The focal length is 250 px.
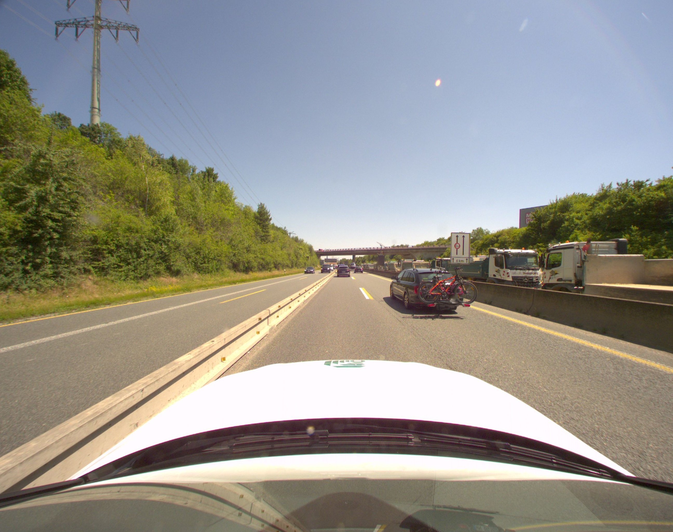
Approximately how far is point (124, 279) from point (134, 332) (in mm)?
12107

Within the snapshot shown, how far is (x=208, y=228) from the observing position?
29127mm

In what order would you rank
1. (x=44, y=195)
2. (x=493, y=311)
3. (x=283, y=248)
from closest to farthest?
(x=493, y=311) → (x=44, y=195) → (x=283, y=248)

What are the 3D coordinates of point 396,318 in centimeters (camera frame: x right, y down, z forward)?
(160, 153, 729)

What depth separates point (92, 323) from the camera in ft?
22.4

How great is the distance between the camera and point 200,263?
22899 mm

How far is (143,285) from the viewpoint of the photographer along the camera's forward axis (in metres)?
15.5

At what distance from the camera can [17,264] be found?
980cm

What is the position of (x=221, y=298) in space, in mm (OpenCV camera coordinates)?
(-5800, 1601, 12172)

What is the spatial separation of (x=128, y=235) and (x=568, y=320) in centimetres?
2086

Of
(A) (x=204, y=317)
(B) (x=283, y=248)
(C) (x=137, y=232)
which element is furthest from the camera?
(B) (x=283, y=248)

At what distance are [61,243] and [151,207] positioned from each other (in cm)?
1107

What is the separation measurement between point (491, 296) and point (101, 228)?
20.1m

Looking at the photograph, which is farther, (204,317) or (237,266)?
(237,266)

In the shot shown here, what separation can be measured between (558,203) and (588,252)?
46.8 metres

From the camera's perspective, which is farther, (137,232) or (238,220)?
(238,220)

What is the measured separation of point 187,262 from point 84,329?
1691cm

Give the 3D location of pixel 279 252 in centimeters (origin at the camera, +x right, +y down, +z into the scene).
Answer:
(-1290, -250, 5254)

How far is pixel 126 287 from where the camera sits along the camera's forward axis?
14020 millimetres

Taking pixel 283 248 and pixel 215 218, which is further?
pixel 283 248

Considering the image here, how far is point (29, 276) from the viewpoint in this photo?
1019cm

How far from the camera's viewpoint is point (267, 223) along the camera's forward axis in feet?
194

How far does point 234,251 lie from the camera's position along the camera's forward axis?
91.4 feet
